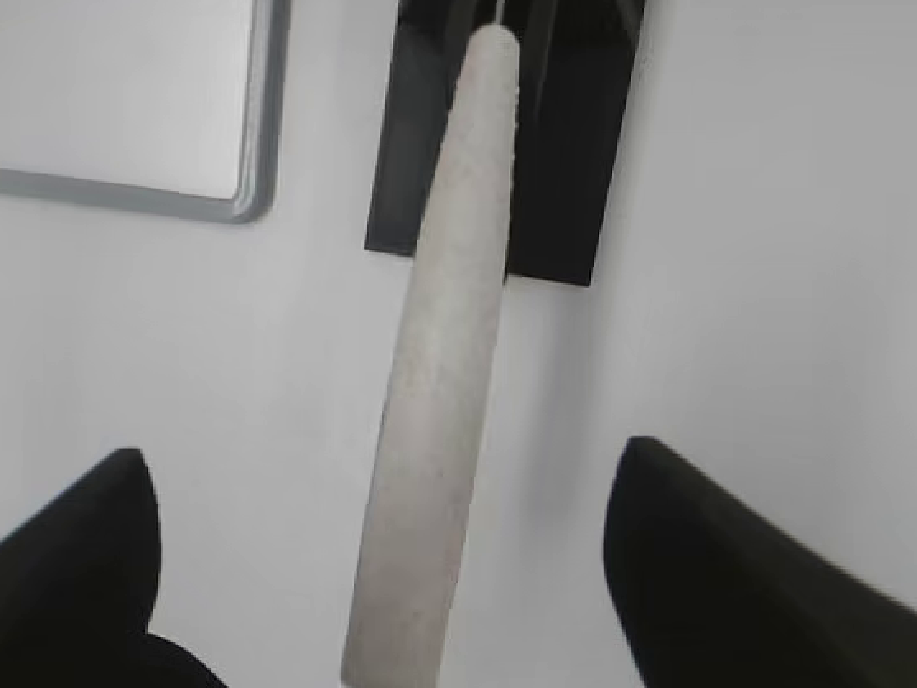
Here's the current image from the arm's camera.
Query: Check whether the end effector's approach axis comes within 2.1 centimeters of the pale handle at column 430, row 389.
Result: yes
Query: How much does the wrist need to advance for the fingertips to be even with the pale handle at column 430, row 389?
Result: 1.1 inches
